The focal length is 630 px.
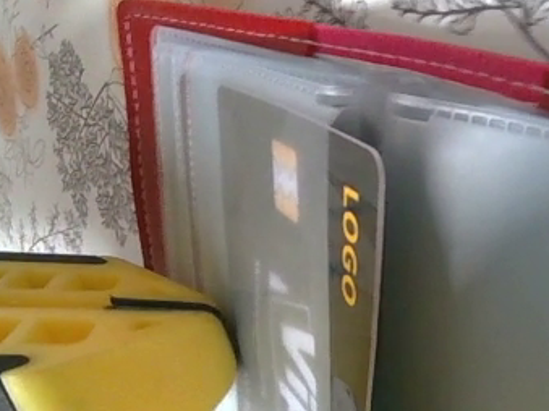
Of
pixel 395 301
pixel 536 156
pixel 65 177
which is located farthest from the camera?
pixel 65 177

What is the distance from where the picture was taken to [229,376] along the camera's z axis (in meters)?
0.126

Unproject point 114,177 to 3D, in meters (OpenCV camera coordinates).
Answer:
(-0.047, -0.008, 0.193)

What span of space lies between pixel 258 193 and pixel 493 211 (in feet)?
0.147

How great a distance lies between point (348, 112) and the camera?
85 millimetres

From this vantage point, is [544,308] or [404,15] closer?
[544,308]

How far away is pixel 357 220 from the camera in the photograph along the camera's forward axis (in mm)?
80

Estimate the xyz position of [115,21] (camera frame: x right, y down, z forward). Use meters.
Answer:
(-0.042, -0.049, 0.175)

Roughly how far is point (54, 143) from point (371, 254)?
184 millimetres

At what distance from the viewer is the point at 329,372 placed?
9.3 cm

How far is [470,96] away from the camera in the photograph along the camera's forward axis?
2.90 inches

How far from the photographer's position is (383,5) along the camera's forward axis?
0.093m

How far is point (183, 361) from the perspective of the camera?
118mm

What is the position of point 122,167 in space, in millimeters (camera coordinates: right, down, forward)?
(-43, -11, 187)

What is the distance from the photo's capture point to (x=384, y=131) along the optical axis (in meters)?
0.082

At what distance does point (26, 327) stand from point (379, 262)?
6.9 centimetres

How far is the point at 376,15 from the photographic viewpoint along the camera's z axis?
9.5 centimetres

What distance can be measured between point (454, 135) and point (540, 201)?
13mm

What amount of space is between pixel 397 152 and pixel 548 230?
0.023 m

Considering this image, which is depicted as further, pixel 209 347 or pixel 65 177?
pixel 65 177

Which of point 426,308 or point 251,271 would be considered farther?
point 251,271

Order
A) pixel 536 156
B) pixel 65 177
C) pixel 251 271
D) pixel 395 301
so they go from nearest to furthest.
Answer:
pixel 536 156 < pixel 395 301 < pixel 251 271 < pixel 65 177

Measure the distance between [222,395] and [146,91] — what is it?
0.217ft
